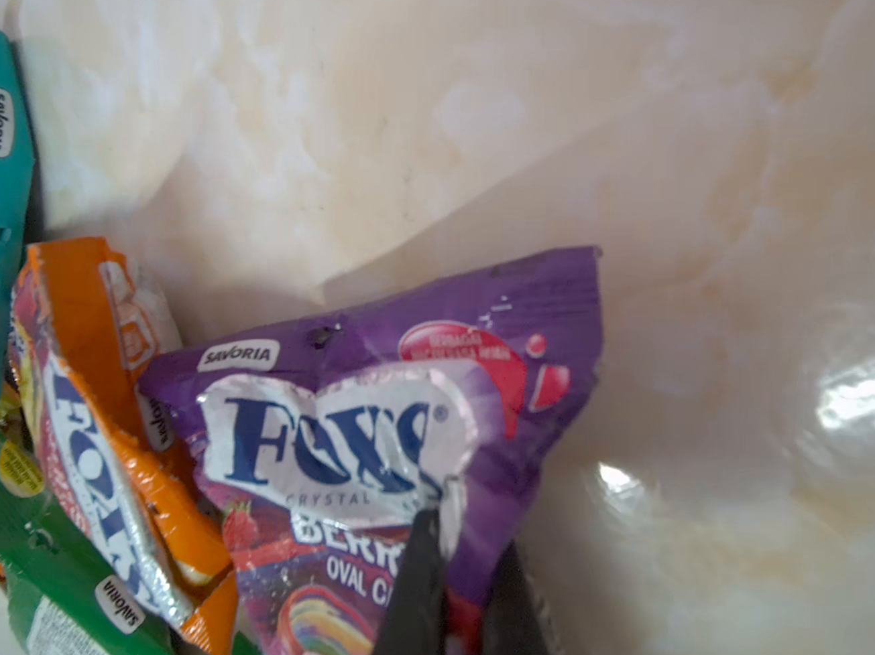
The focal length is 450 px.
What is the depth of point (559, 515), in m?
0.113
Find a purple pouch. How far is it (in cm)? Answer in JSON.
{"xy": [350, 417], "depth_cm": 9.4}
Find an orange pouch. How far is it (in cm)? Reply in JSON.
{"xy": [91, 314], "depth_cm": 12.4}
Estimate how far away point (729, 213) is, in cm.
8.2
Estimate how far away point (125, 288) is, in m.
0.132
